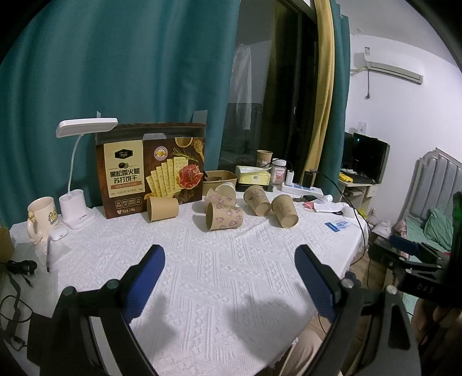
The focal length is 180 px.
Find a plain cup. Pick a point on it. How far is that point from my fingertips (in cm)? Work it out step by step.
Where the fingertips would meet: pixel (228, 243), depth ≈ 13.1 cm
Plain cup: pixel (283, 205), depth ≈ 49.8 cm
Ahead = object depth - fingertip depth = 49.8 - 13.1 = 36.7 cm
Right of the fingertips ≈ 15.8 cm
Down from the fingertips ≈ -1.2 cm
Straight-line distance = √(ahead² + right² + down²) = √(36.7² + 15.8² + (-1.2)²) = 40.0 cm
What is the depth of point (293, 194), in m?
0.729
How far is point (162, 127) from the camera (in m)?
0.437
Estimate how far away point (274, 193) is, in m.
0.726
